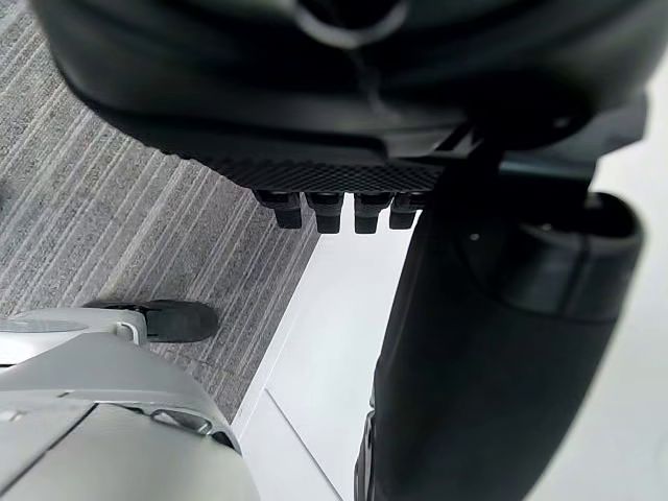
Is the spot at <429, 463> farther from the camera than the grey striped floor at <126, 208>, or is it the other way around?
Options: the spot at <429, 463> | the grey striped floor at <126, 208>
the grey striped floor at <126, 208>
Of the two, the spot at <281, 392> and the spot at <426, 480>, which is closest to the camera?
Options: the spot at <426, 480> | the spot at <281, 392>
the spot at <426, 480>
Camera-to-spot at <431, 289> range?
Options: 15 mm | 62 mm | 31 mm
62 mm
How far back from the lens is the spot at <519, 478>?
Options: 61 mm | 35 mm
61 mm
